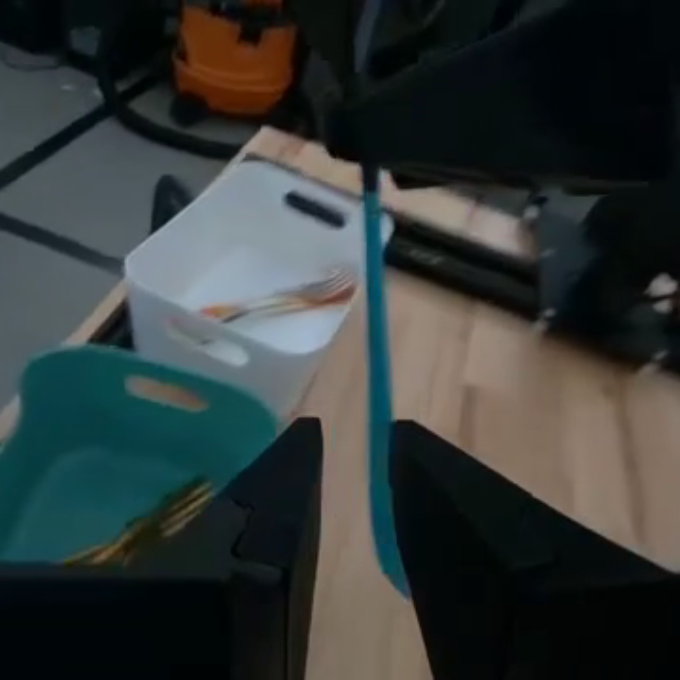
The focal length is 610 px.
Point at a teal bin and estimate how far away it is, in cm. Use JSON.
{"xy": [131, 425], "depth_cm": 36.5}
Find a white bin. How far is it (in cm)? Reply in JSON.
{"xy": [254, 242], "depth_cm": 53.6}
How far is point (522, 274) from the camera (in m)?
0.60
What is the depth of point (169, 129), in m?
2.27
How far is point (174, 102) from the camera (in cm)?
244.7
